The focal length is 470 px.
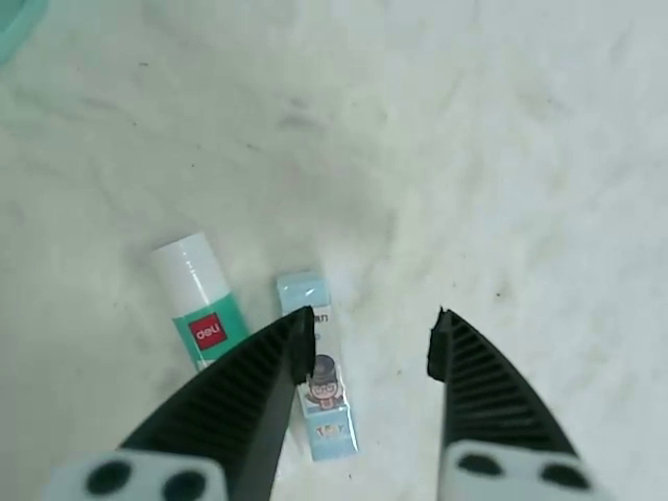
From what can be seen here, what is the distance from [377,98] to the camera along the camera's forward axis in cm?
15.7

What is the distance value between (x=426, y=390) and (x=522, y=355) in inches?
1.46

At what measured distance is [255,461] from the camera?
86 mm

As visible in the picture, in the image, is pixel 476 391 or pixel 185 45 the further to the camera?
pixel 185 45

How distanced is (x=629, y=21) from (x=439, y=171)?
0.082 metres

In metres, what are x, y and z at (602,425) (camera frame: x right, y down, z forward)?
(0.096, 0.065, 0.176)

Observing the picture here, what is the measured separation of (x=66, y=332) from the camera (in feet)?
0.520

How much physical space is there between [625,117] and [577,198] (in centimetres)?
3.2

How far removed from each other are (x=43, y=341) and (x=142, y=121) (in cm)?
8.1

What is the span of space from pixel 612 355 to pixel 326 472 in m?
0.113

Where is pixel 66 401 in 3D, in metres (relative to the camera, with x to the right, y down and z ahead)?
(-0.095, 0.051, 0.161)

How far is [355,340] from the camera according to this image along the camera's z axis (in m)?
0.165

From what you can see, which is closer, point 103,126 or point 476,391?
point 476,391

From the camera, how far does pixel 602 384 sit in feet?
0.571

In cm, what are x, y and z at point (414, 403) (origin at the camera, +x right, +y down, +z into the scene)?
(2.6, 5.5, 17.0)

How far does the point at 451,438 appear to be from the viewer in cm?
8.2

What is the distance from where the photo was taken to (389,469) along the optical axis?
17.2cm

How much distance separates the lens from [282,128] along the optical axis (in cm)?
15.6

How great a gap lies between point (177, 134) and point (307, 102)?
0.043 meters

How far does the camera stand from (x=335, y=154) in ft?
0.519

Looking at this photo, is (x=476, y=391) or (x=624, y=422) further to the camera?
(x=624, y=422)
